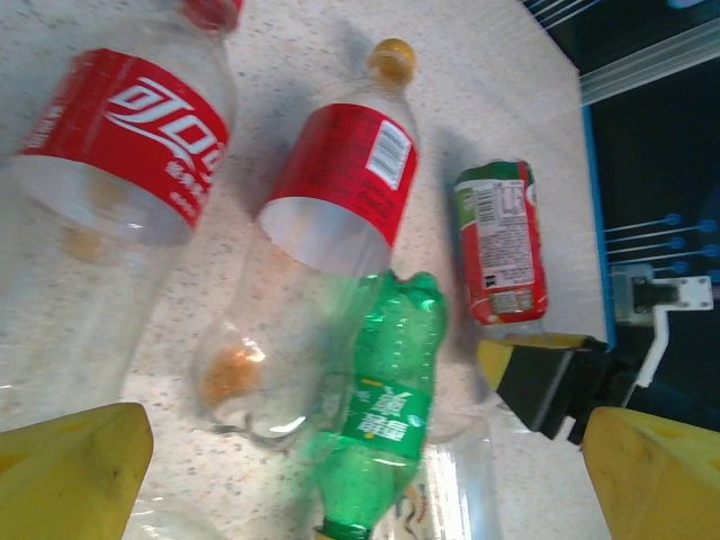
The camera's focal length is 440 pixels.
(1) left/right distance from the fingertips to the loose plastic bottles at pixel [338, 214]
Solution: Something like 0.5 inches to the left.
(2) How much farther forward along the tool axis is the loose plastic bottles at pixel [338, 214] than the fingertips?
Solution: About 4.7 inches along the axis.
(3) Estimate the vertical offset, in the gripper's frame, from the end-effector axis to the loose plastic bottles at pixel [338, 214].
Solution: Go 0.2 inches up.
